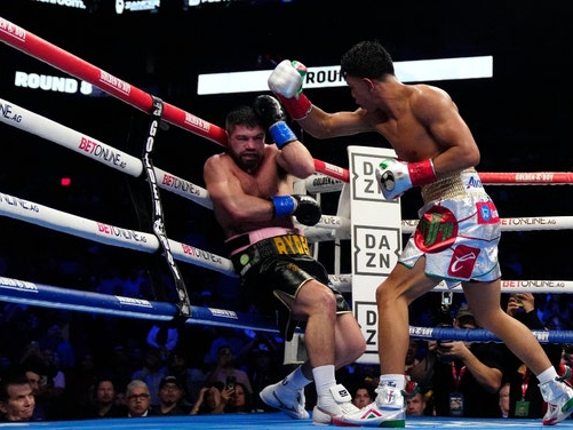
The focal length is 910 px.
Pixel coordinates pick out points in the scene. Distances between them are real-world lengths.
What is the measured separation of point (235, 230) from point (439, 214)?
0.87m

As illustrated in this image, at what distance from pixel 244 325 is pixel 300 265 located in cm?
31

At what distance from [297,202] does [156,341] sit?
640 cm

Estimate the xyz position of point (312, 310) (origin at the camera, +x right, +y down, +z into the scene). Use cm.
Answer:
(9, 33, 318)

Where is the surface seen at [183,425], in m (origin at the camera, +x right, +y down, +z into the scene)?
(-0.32, 0.65, 2.82)

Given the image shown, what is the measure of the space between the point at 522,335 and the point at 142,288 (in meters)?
8.14

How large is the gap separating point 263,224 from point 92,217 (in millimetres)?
9430

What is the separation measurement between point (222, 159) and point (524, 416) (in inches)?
71.5

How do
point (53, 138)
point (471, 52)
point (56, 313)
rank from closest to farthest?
point (53, 138) < point (56, 313) < point (471, 52)

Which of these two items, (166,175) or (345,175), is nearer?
(166,175)

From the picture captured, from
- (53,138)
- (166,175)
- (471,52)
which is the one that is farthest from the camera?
(471,52)

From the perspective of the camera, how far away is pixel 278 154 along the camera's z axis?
3.55 m

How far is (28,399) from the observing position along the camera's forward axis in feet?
13.5

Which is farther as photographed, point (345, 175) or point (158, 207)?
point (345, 175)

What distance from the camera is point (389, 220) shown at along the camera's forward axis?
13.2ft

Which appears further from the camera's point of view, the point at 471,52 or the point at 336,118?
the point at 471,52

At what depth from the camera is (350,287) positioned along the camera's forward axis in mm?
4125

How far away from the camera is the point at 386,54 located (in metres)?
3.12

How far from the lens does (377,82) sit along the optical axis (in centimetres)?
311

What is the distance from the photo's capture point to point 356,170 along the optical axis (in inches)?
158

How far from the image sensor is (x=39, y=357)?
6.96 m

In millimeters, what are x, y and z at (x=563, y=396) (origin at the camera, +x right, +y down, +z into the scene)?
(958, 627, 3165)

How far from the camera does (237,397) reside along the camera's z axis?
5.94 metres
